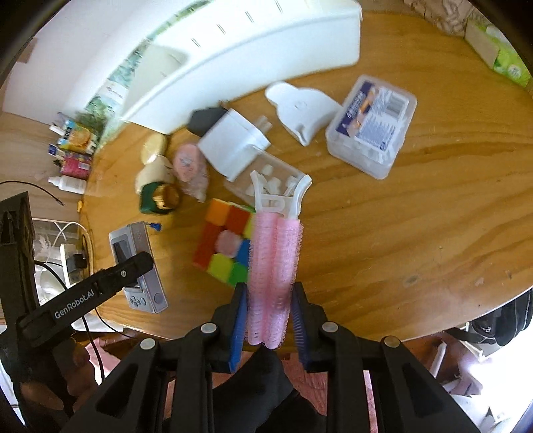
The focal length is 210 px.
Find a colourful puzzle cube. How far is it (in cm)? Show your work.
Location: (223, 253)
Edge pixels: (217, 279), (238, 205)
Span in the image = √((238 - 217)² + (279 - 205)²) = 77 px
Real span ≈ 5.8 cm
Depth = focal length · real span / span in the image = 210 · 5.8 / 77 = 15.8 cm
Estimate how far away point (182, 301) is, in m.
0.23
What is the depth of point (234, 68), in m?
0.14
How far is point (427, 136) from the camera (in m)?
0.14
